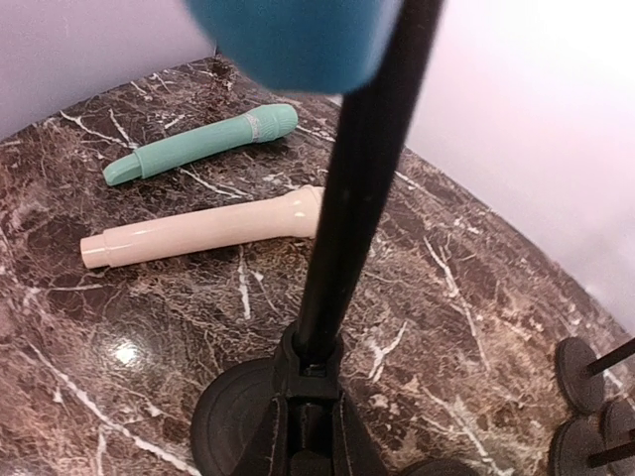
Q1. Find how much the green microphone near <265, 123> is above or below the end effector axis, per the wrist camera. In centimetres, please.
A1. 4.6 up

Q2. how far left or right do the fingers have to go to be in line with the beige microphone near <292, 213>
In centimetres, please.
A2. 1.5 to the left

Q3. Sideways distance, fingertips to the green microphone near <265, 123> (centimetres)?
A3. 5.1 to the left

